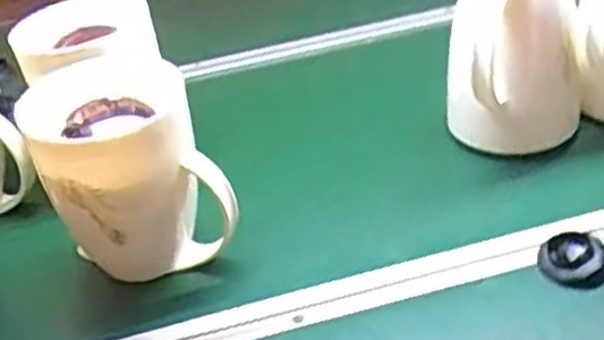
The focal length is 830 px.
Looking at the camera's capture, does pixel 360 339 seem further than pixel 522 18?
No

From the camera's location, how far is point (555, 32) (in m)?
0.83

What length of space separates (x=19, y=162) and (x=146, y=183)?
0.26m

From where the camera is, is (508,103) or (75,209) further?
(508,103)

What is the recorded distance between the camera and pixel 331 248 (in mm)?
812

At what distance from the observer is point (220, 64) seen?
100.5 cm

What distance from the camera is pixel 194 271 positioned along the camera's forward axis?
0.78 metres

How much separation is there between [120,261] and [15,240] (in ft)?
0.41

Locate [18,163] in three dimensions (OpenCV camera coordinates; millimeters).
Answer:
(-300, -6, 887)

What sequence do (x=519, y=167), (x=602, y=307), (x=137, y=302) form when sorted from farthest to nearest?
(x=519, y=167) > (x=137, y=302) > (x=602, y=307)

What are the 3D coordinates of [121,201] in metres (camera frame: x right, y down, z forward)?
(-0.152, 0.026, 0.705)

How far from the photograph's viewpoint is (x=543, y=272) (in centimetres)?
72.7

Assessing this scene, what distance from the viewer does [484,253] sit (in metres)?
0.75

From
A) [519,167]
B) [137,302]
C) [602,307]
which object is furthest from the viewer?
[519,167]

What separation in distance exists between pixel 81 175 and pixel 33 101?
100 millimetres

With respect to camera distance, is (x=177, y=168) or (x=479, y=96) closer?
(x=177, y=168)

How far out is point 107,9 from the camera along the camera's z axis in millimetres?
777

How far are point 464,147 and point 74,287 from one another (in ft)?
1.36

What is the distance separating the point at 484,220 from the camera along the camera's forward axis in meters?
0.82

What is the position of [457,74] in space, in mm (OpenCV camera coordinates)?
(159, -98, 850)

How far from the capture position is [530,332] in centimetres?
67.1

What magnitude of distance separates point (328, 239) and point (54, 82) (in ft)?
0.97

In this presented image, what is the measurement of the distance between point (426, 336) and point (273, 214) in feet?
0.68
